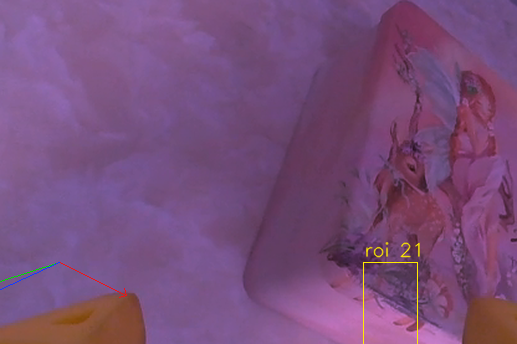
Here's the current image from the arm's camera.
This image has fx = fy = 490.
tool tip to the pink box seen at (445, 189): 17.0 cm
